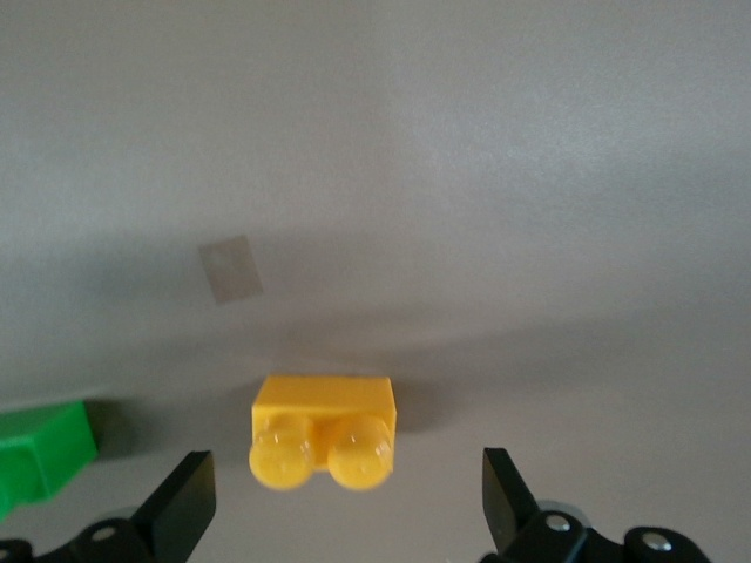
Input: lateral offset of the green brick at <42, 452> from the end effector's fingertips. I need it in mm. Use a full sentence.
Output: In the left-right direction, the green brick at <42, 452> is displaced from the claw by 136 mm to the left.
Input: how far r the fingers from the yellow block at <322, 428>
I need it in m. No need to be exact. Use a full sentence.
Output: Measured from the fingertips, the yellow block at <322, 428> is 0.04 m away.
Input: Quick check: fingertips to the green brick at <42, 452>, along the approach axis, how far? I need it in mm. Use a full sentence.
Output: The green brick at <42, 452> lies ahead of the gripper tips, along the gripper axis, by 30 mm.
